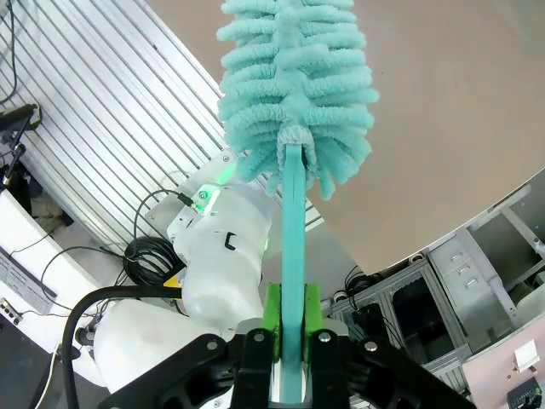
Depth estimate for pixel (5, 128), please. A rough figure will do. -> About 33 cm.
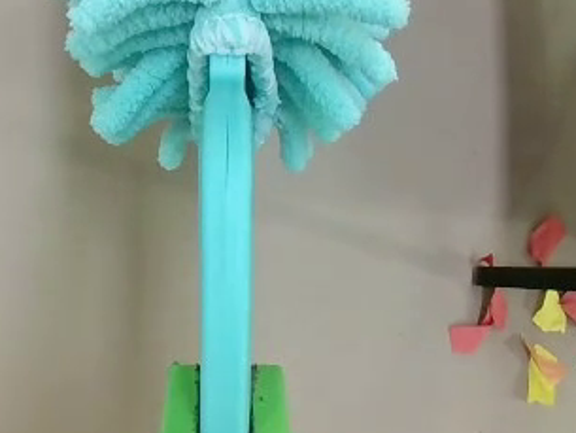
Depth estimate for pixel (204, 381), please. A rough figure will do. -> About 12 cm.
